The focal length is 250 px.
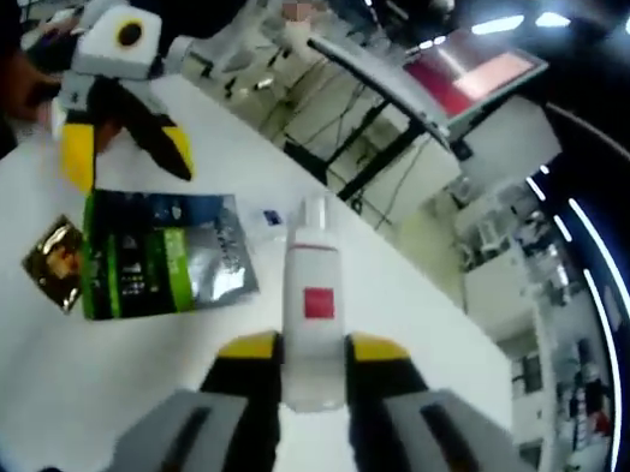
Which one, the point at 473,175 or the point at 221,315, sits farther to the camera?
the point at 473,175

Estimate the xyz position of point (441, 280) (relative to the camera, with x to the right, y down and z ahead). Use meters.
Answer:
(1.259, 0.453, 2.260)

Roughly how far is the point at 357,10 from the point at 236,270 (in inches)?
220.18

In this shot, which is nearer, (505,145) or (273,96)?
(273,96)

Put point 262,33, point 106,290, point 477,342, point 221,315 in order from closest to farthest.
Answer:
point 106,290
point 221,315
point 477,342
point 262,33

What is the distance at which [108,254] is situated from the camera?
0.153 m

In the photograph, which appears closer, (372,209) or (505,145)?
(372,209)

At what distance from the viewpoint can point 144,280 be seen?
0.547ft

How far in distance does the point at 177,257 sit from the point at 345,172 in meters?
1.983

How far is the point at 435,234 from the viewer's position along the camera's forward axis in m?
2.729

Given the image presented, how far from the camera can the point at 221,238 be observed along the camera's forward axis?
0.764ft

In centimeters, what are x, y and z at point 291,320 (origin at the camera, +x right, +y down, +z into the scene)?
(-1.0, 3.8, 10.8)

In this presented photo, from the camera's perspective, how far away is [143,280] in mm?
166

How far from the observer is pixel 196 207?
23.2 centimetres

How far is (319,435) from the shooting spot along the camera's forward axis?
183 millimetres

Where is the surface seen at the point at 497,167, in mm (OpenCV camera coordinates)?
(2985, -1084, 3225)

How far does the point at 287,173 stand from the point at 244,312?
0.213 meters

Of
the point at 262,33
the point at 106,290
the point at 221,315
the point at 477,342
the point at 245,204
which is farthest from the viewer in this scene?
the point at 262,33

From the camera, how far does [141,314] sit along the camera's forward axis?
152 mm

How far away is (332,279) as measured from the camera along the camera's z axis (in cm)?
11.9

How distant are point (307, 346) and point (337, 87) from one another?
1.752 metres

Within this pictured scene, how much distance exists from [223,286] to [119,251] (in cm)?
9.7

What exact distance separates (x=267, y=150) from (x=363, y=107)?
1437mm
